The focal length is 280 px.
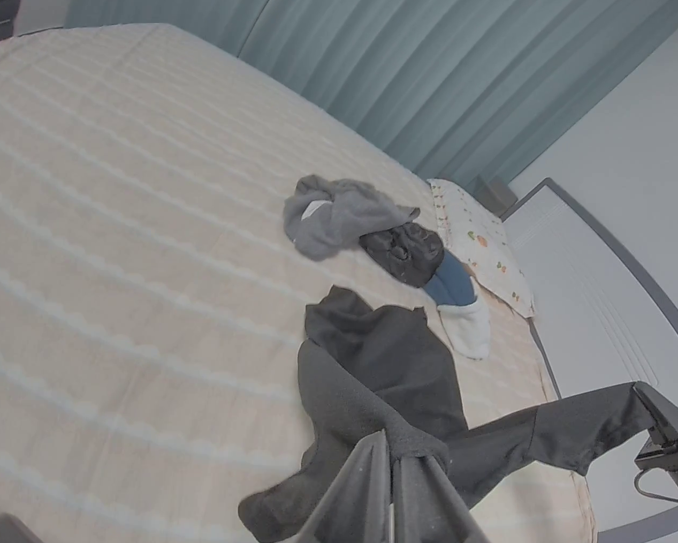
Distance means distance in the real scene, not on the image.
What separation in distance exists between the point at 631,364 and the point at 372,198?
79.7 centimetres

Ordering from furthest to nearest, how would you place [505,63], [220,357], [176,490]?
[505,63]
[220,357]
[176,490]

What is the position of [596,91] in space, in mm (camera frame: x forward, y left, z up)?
(1003, -1390, 1088)

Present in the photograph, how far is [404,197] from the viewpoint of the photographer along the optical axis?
0.971 m

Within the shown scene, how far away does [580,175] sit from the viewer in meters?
0.965

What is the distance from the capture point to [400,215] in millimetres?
564

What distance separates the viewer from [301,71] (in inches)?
52.89

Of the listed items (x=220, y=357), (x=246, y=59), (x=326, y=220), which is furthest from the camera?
(x=246, y=59)

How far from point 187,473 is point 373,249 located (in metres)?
0.486

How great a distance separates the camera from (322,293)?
443 mm

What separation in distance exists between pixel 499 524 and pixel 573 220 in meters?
1.109

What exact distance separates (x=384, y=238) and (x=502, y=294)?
21.04 inches

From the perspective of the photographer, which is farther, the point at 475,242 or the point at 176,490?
the point at 475,242

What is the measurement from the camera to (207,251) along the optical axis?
37.7 cm

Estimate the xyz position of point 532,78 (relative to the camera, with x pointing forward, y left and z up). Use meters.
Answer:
(1.098, -0.978, 1.075)

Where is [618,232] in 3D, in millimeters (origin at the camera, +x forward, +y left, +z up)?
(675, -973, 168)

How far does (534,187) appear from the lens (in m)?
1.246

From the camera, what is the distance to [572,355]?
2.093 ft

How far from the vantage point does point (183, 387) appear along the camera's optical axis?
0.253 meters

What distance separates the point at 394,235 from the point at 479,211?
0.808 meters

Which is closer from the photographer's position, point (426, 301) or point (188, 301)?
point (188, 301)

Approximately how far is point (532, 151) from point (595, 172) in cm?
54.1

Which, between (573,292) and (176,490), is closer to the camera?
(176,490)
